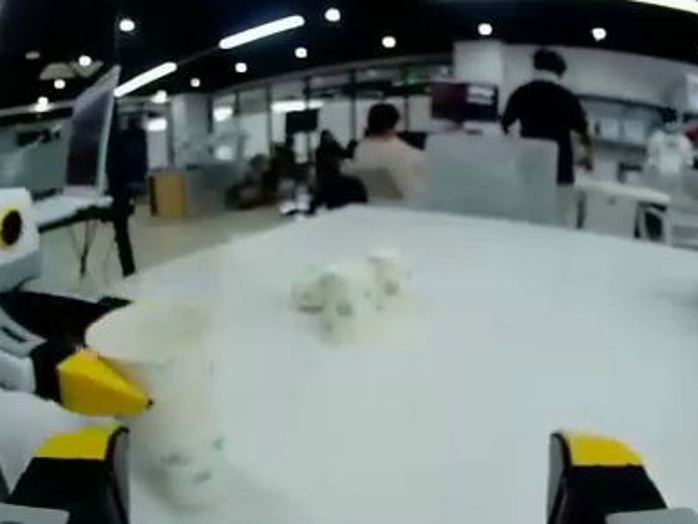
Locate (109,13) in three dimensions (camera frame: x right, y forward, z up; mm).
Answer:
(-2631, 2979, 2804)

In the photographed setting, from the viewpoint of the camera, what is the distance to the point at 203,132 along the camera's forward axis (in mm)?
5367

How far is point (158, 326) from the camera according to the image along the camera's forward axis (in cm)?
18.9

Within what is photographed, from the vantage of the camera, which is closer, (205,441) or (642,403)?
(205,441)

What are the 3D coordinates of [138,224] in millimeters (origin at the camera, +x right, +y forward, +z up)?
(-3071, 4996, 553)

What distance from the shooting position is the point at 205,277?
0.64 meters

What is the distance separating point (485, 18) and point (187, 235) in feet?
15.69

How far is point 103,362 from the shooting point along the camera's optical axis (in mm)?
155

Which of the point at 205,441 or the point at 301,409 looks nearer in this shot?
the point at 205,441

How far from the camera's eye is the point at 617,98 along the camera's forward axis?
12.002 feet

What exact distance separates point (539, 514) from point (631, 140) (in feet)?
16.95

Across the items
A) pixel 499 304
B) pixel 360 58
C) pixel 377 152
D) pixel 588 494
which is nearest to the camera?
pixel 588 494

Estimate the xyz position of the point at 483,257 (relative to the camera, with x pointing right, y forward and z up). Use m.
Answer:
(0.269, 0.736, 0.009)

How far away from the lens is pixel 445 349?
40.1cm

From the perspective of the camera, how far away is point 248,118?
17.963 feet

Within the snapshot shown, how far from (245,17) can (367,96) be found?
2237 millimetres

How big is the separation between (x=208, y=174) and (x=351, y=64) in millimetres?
2764

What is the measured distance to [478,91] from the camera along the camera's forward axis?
284.1 cm

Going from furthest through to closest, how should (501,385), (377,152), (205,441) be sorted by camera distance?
(377,152) → (501,385) → (205,441)

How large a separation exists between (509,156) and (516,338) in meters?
0.85

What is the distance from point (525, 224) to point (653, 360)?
765 mm

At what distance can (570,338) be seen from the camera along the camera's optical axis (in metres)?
0.41

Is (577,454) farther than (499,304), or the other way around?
(499,304)
